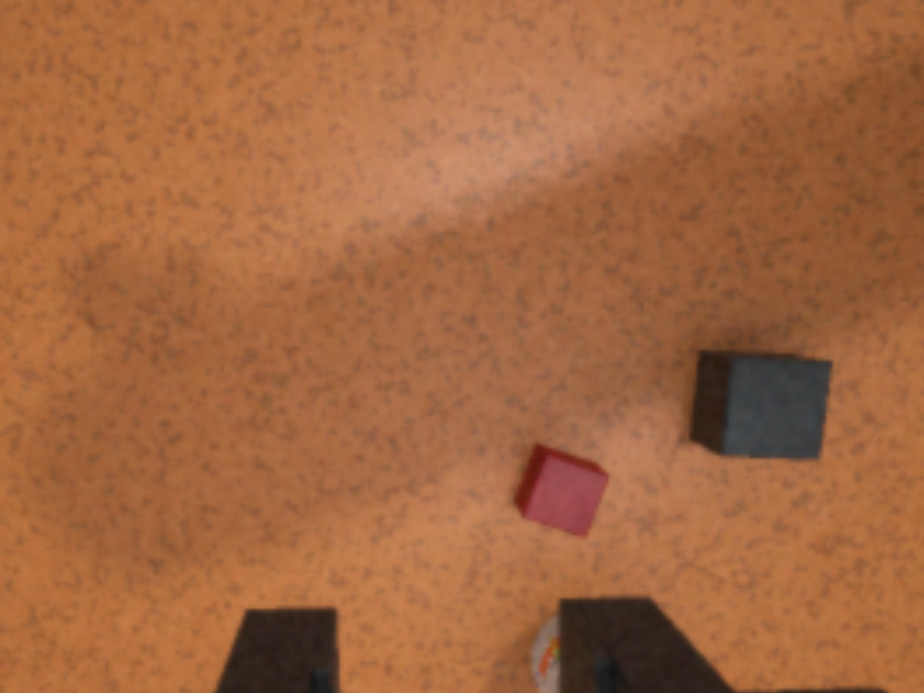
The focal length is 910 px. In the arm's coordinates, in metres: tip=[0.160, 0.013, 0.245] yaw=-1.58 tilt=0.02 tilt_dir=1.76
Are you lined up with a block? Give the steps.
Block: pixel (761, 404)
Spot straight below the gripper: (408, 400)
Offset right in the picture ≈ 0.144 m
Offset up in the picture ≈ -0.001 m
Picture right, in the arm's axes = (cos(yaw), sin(yaw)) = (cos(-1.58), sin(-1.58)) = (-0.009, -1.000)
Picture up, in the arm's axes = (-sin(yaw), cos(yaw)) = (1.000, -0.009)
Move = offset right × picture right + offset up × picture up = 0.144 × (-0.009, -1.000) + (-0.001) × (1.000, -0.009) = (-0.002, -0.144) m
Target = tip + move = (0.160, 0.013) + (-0.002, -0.144) = (0.158, -0.131) m
Distance to move = √((-0.002)² + (-0.144)²) = 0.144 m
Lined up (within 0.02 m)? 0.144 ≥ 0.02, so no
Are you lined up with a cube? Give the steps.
Cube: pixel (561, 491)
Spot straight below the gripper: (408, 400)
Offset right in the picture ≈ 0.064 m
Offset up in the picture ≈ -0.037 m
Picture right, in the arm's axes = (cos(yaw), sin(yaw)) = (cos(-1.58), sin(-1.58)) = (-0.009, -1.000)
Picture up, in the arm's axes = (-sin(yaw), cos(yaw)) = (1.000, -0.009)
Move = offset right × picture right + offset up × picture up = 0.064 × (-0.009, -1.000) + (-0.037) × (1.000, -0.009) = (-0.038, -0.064) m
Target = tip + move = (0.160, 0.013) + (-0.038, -0.064) = (0.122, -0.051) m
Distance to move = √((-0.038)² + (-0.064)²) = 0.074 m
Lined up (within 0.02 m)? 0.074 ≥ 0.02, so no
